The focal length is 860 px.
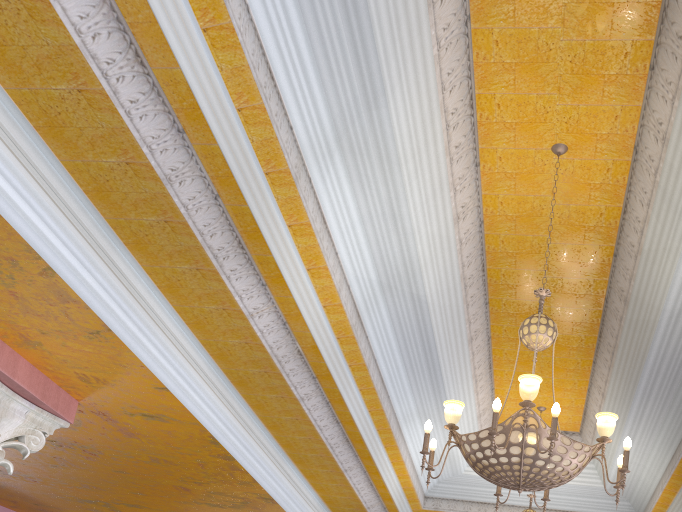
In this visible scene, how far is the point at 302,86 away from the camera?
4375 mm

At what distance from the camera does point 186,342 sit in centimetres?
563

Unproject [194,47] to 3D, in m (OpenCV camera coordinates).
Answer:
(-0.57, -0.78, 3.79)

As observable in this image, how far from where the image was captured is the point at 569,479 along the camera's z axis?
13.9 feet

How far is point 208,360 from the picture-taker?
5.93 metres

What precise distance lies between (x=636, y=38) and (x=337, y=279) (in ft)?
6.72

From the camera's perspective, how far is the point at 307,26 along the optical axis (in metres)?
4.16

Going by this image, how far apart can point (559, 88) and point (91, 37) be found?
2495mm

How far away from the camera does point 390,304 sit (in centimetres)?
616

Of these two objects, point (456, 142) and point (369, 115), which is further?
point (456, 142)

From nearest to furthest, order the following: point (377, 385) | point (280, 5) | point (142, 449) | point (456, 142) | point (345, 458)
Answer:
point (280, 5) → point (456, 142) → point (142, 449) → point (377, 385) → point (345, 458)

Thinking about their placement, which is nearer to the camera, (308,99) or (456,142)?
(308,99)

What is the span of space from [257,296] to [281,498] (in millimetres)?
2424

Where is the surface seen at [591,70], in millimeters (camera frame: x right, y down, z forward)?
(1282, -905, 4788)

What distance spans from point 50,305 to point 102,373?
0.80m

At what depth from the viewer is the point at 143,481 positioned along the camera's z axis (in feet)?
22.9

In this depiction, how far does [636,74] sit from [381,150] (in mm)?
1341

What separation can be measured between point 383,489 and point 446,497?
1.55 m

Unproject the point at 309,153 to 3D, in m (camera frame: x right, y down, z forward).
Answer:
(-0.16, -0.49, 4.69)

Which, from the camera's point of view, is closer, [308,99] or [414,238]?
[308,99]

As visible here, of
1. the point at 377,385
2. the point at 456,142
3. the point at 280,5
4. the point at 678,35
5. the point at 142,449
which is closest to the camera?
the point at 280,5

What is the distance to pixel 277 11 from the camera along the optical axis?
402cm

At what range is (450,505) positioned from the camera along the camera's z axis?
956 centimetres
